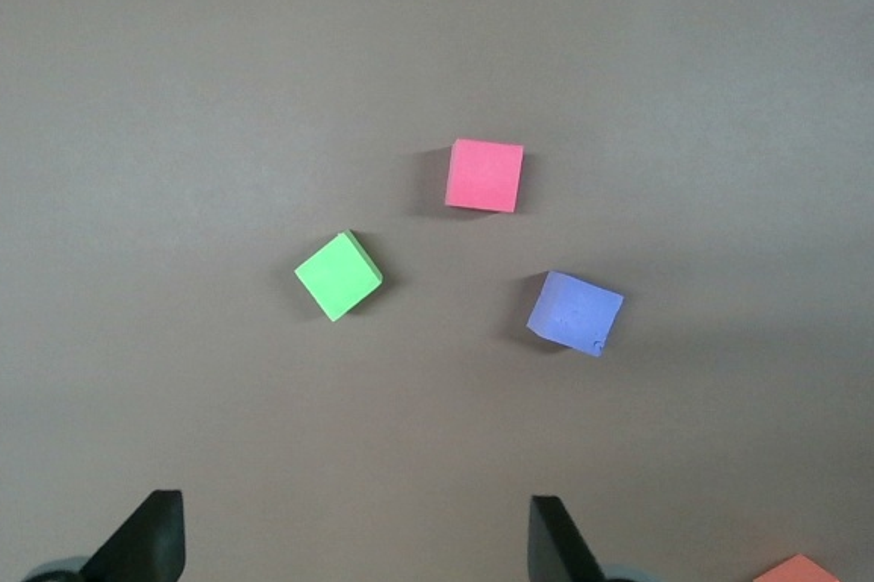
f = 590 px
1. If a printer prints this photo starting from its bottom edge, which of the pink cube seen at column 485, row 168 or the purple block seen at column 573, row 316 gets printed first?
The purple block
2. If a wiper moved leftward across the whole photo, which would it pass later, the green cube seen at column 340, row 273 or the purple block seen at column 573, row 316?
The green cube
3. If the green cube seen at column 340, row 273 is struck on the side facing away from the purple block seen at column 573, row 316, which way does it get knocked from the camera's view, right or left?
Right
